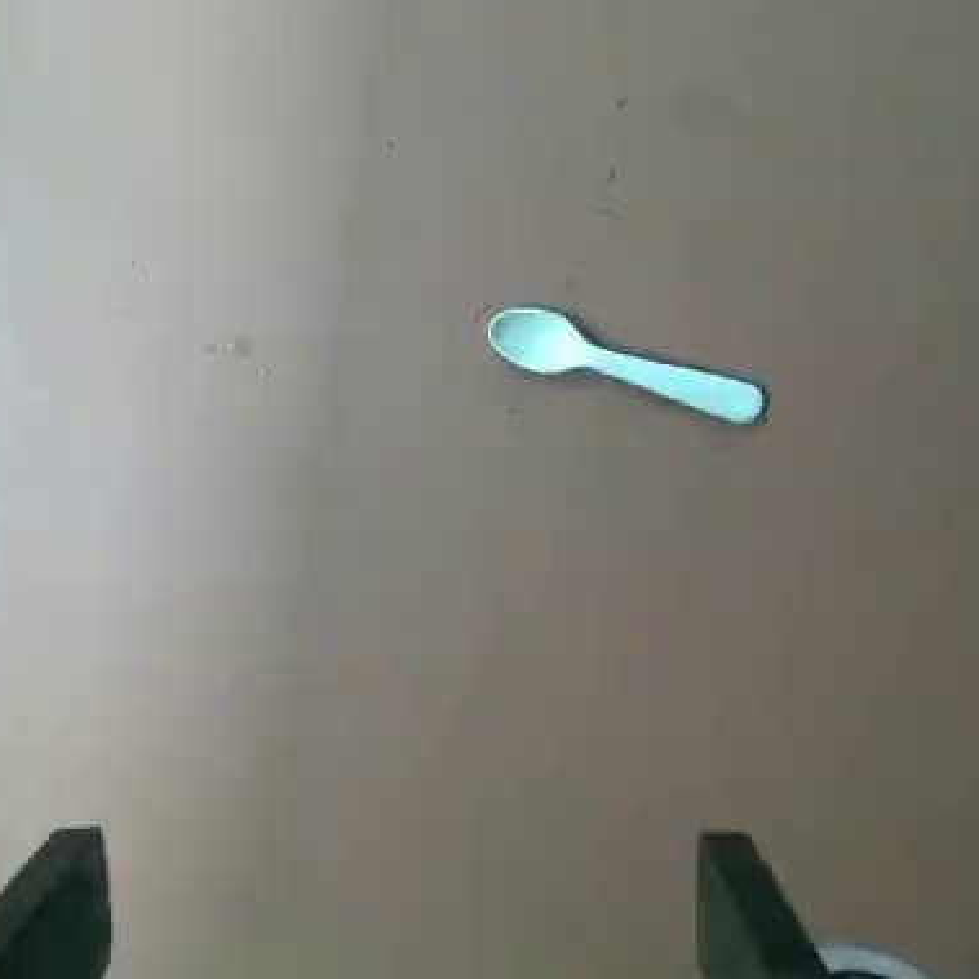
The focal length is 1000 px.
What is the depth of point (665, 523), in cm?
57.2
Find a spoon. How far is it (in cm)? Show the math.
Pixel: (533, 339)
Endpoints: (488, 327), (766, 398)
Span in pixels = √((766 − 488)² + (398 − 327)²) = 287 px
Physical span ≈ 15.8 cm
Distance from the camera = focal length × physical span ÷ span in pixels = 1000 × 15.8 ÷ 287 = 55.1 cm
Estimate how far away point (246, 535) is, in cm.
57.9
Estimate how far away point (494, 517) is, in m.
0.573
